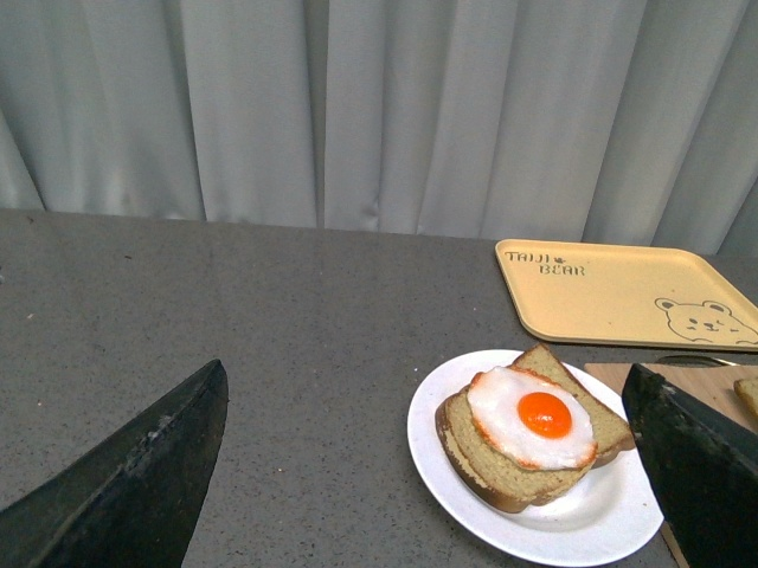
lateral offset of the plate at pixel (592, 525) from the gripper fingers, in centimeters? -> 14.3 centimeters right, roughly.
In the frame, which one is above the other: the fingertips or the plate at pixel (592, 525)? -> The fingertips appear above the plate at pixel (592, 525) in the frame.
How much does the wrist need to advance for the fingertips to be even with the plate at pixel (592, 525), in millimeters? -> I'd say 126 millimeters.
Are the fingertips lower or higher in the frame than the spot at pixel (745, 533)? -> In the frame, the fingertips appear higher than the spot at pixel (745, 533).
